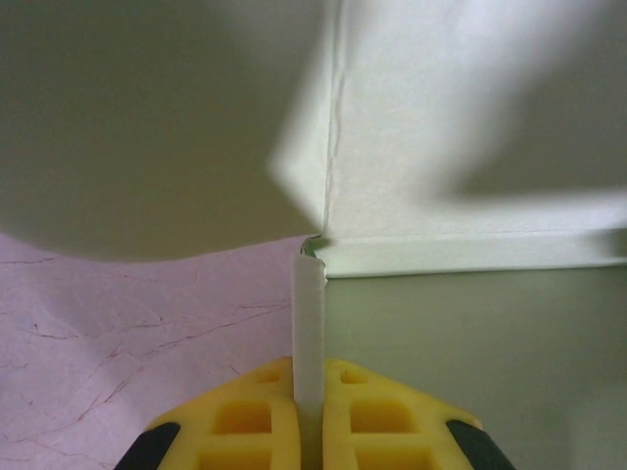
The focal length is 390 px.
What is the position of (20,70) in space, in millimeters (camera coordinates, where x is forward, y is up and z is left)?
(123, 54, 93)

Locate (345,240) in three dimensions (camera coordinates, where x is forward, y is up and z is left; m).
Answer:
(0.113, -0.001, -0.011)

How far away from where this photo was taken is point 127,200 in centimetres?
12.0

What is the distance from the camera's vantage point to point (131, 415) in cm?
10.7

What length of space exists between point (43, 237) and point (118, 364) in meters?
0.046

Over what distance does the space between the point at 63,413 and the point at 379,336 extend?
9.2 cm

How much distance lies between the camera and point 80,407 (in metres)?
0.108

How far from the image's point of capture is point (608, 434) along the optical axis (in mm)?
106

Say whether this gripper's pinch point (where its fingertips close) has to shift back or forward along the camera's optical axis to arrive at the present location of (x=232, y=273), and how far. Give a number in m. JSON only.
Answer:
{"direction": "forward", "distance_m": 0.022}

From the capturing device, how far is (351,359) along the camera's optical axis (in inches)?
4.34

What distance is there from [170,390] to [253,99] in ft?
0.296

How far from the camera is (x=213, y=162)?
0.396 ft

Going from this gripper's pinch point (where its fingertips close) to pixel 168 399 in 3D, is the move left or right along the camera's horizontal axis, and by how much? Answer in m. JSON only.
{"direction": "left", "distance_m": 0.040}

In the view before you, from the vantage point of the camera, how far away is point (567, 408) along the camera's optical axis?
0.107m

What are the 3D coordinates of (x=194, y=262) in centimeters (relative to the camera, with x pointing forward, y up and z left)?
(11.6, -0.8, 3.4)

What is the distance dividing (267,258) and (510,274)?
0.074 metres

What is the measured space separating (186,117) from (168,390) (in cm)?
8.2

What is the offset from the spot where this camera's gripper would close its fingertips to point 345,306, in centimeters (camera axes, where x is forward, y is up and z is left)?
(2.1, 1.4, -1.0)

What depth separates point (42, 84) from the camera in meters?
0.123

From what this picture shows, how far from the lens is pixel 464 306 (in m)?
0.114

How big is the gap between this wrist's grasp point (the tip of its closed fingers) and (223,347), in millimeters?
31
